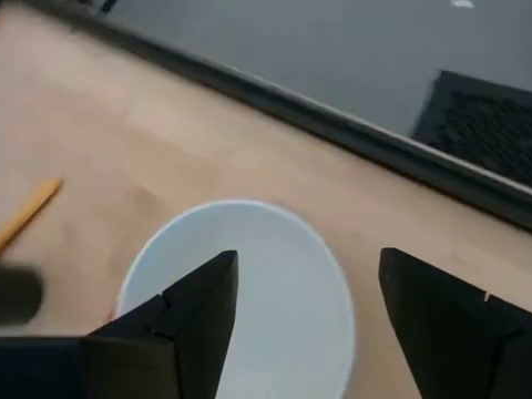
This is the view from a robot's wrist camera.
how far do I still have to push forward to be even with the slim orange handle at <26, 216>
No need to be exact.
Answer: About 0.24 m, forward only.
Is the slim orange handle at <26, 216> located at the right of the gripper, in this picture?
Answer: No
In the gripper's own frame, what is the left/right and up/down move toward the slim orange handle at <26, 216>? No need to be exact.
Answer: It's 0.26 m left and 0.09 m down in the gripper's frame.
